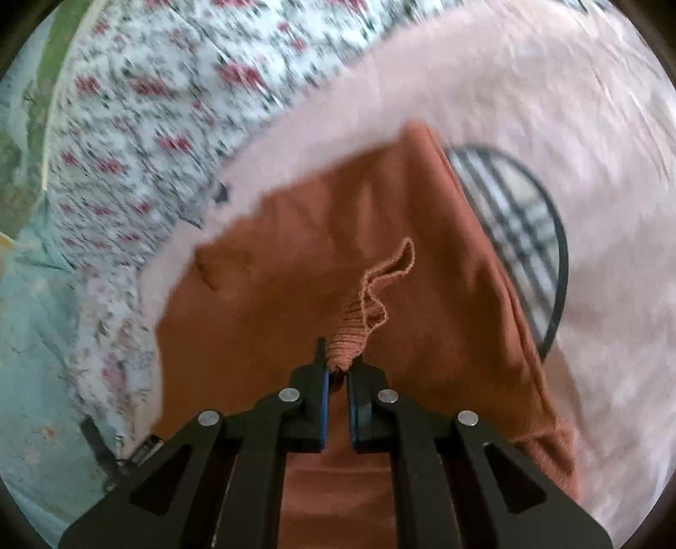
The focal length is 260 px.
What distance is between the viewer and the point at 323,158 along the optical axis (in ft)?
0.77

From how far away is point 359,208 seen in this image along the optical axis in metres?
0.18

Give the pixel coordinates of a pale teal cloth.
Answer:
[38,338]

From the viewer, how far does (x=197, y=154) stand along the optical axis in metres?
0.29

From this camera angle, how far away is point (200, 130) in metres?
0.26

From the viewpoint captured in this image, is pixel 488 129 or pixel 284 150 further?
pixel 284 150

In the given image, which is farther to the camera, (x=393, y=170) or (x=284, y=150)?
(x=284, y=150)

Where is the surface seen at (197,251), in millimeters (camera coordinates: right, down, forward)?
(-178, -36, 301)

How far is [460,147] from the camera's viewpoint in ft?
0.48

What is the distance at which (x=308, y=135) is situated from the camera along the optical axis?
0.807 ft

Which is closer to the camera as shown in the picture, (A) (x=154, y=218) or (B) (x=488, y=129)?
(B) (x=488, y=129)

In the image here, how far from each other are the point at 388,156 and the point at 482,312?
0.12 metres

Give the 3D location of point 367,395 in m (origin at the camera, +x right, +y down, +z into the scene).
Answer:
(0.010, 0.039, 0.080)

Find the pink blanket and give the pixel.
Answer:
(549, 85)

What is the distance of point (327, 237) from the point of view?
0.659 feet

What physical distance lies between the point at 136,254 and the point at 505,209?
2.144ft

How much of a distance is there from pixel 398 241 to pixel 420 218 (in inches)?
0.80

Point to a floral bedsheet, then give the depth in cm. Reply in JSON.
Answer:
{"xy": [148, 118], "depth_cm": 22.0}

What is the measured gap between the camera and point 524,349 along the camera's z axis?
10.2 centimetres

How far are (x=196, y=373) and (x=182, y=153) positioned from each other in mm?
294
